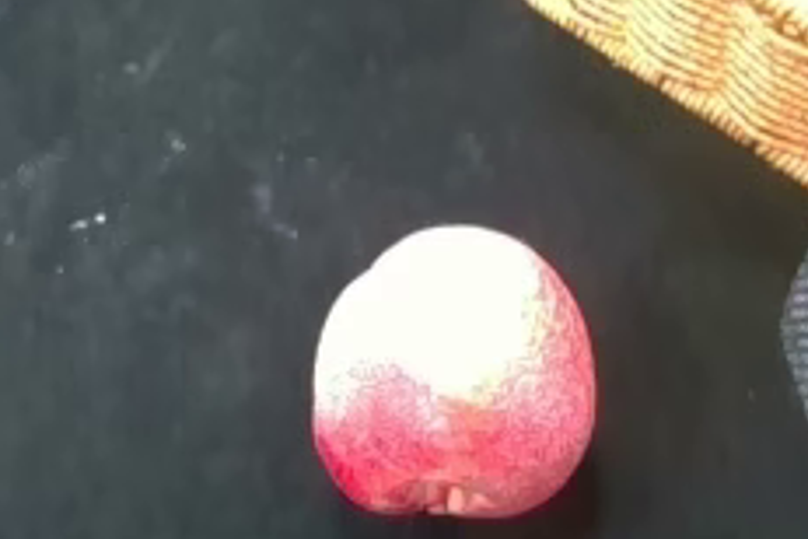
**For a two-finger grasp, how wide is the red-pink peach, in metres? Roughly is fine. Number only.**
0.07

